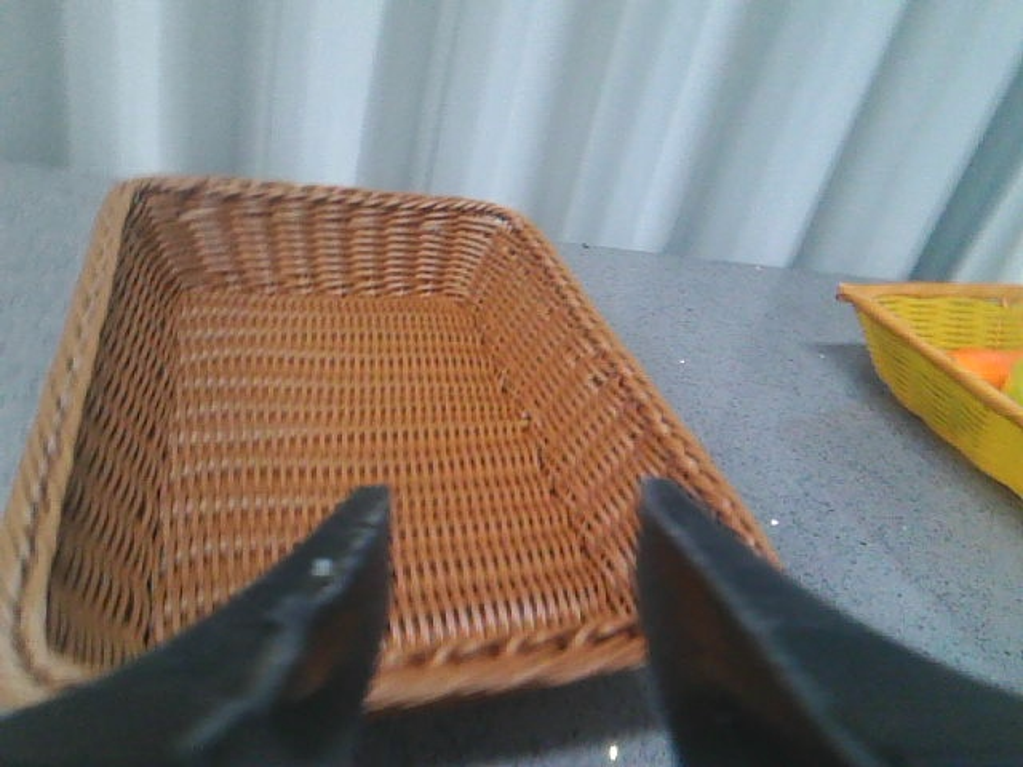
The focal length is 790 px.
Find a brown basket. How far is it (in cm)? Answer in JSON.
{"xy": [278, 347], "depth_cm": 40.9}
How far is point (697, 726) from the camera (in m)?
0.087
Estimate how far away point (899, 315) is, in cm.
55.5
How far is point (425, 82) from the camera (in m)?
0.627
